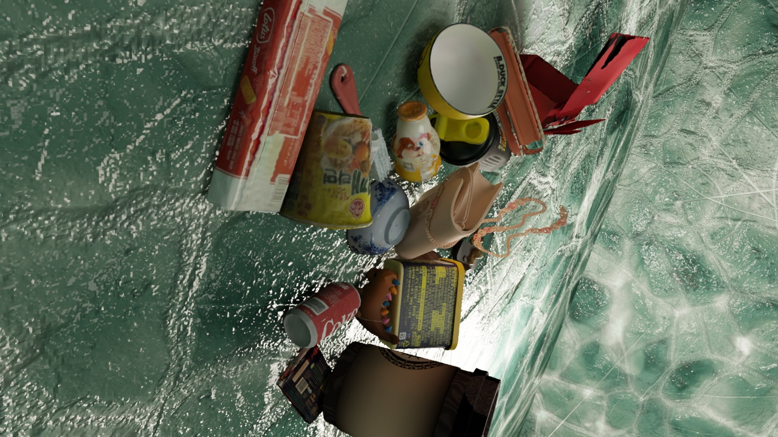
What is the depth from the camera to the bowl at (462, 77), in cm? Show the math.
Edges: (462, 23), (462, 120)
Real size across the view ≈ 12.3 cm
Apparent size = 120 - 23 = 97 px
Focal length ≈ 560 px
Depth = focal length * real size / apparent size = 560 * 12.3 / 97 = 71.0 cm
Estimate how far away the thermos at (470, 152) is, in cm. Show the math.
Edges: (443, 161), (502, 133)
Real size across the view ≈ 9.8 cm
Apparent size = sqrt((502 - 443)^2 + (161 - 133)^2) = 65 px
Depth = focal length * real size / apparent size = 560 * 9.8 / 65 = 84.4 cm
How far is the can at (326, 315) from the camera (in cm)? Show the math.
Edges: (287, 336), (357, 291)
Real size across the view ≈ 10.5 cm
Apparent size = sqrt((357 - 287)^2 + (336 - 291)^2) = 83 px
Depth = focal length * real size / apparent size = 560 * 10.5 / 83 = 70.8 cm
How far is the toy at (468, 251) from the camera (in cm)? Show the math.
Edges: (459, 240), (475, 267)
Real size across the view ≈ 6.1 cm
Apparent size = sqrt((475 - 459)^2 + (267 - 240)^2) = 31 px
Depth = focal length * real size / apparent size = 560 * 6.1 / 31 = 110.2 cm
